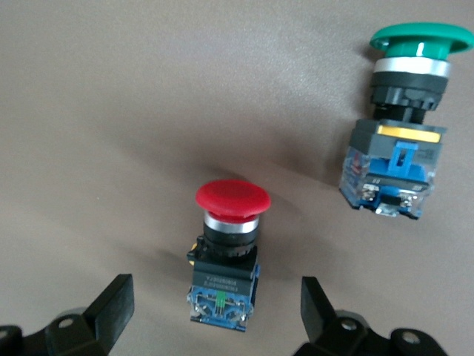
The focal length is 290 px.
Input: A hand sweeping in sideways from the left side of the frame would come level with which one first, the green-capped button @ x=430, y=40 or the red button @ x=234, y=200?
Output: the red button
Input: A vertical line sweeps across the photo from left to right. Which does it reach last, the red button @ x=234, y=200 or the green-capped button @ x=430, y=40?
Output: the green-capped button
